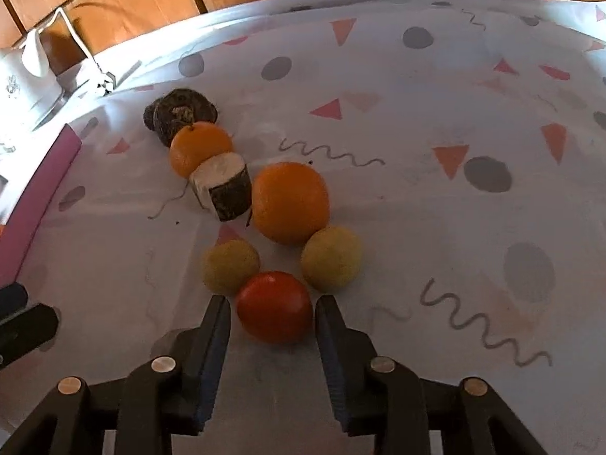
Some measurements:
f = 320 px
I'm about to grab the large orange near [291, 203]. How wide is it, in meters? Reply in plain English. The real width of the large orange near [291, 203] is roughly 0.035 meters.
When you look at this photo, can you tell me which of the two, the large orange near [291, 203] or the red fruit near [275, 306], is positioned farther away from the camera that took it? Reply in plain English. Of the large orange near [291, 203] and the red fruit near [275, 306], the one with the larger depth is the large orange.
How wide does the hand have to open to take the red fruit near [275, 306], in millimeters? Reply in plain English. The physical width of the red fruit near [275, 306] comes out to 29 millimeters.
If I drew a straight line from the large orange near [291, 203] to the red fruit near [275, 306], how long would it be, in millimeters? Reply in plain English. A straight line from the large orange near [291, 203] to the red fruit near [275, 306] would be 46 millimeters long.
